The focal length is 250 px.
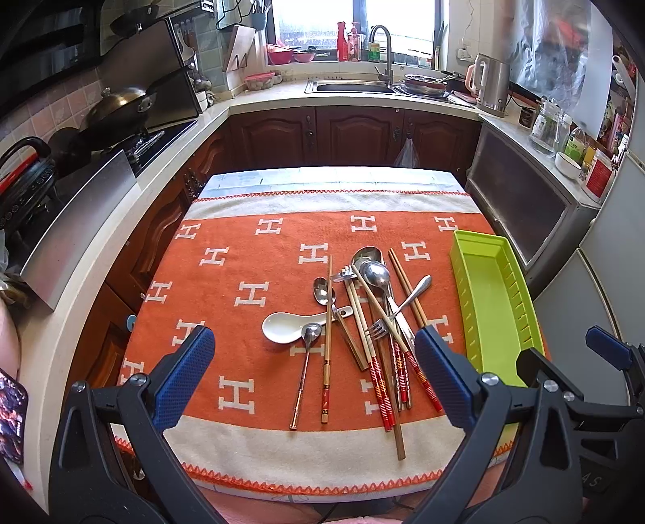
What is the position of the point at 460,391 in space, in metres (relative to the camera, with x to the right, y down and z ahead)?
(0.050, 0.047, 0.064)

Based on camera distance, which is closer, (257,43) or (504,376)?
(504,376)

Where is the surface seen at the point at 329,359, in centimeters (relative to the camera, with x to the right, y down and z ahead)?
(1.6, 12.9, 28.2)

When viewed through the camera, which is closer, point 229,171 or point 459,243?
point 459,243

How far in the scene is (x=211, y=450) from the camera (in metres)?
0.204

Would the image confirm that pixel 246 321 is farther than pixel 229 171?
No

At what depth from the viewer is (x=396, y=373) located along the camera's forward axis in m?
0.266

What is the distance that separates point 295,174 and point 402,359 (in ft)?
1.592

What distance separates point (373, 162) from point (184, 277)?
92.4cm

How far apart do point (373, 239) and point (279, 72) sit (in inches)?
51.28

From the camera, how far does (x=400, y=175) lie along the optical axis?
58.1cm

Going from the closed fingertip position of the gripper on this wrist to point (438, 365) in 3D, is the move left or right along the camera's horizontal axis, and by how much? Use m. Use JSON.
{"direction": "right", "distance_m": 0.050}

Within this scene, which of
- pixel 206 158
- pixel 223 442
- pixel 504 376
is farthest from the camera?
pixel 206 158

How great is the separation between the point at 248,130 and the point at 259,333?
0.894 meters

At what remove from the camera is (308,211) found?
487mm

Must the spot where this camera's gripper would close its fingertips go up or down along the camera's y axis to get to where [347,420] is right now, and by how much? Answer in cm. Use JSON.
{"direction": "down", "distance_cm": 15.6}

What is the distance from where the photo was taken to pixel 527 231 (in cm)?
62.8

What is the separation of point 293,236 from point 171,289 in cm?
23.8

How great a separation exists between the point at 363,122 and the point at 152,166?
0.796 meters

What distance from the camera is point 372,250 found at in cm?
39.7

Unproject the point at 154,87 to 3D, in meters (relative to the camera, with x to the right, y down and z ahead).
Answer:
(-0.449, -0.460, 0.462)

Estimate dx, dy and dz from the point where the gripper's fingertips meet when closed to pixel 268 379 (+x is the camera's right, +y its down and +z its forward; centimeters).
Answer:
(-5.8, 12.0, 14.2)

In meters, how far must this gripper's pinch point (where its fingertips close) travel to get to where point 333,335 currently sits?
0.198

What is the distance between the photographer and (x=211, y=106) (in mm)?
896

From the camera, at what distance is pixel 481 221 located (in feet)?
1.499

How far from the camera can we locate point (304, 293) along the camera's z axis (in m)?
0.359

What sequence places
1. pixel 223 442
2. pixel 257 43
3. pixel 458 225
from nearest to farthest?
pixel 223 442, pixel 458 225, pixel 257 43
